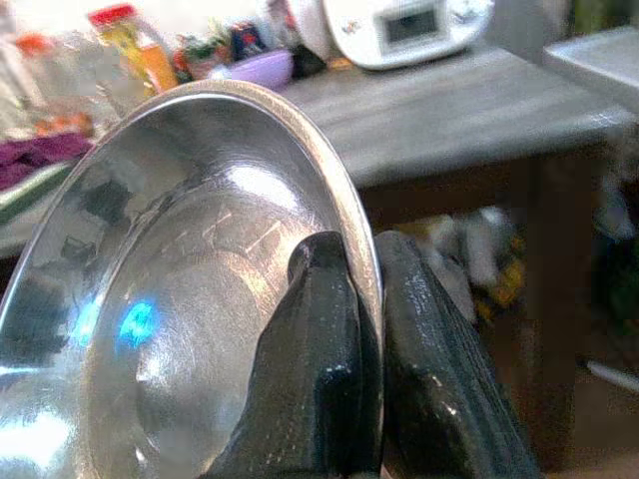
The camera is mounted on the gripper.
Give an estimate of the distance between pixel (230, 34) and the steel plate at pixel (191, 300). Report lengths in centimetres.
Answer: 94.1 cm
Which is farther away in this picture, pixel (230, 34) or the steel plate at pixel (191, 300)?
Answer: Pixel (230, 34)
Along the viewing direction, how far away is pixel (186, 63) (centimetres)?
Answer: 89.2 cm
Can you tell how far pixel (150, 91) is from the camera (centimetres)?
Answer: 98.4 cm
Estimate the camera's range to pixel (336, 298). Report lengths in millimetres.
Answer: 68 mm
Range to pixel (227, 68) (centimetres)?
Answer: 92.1 cm
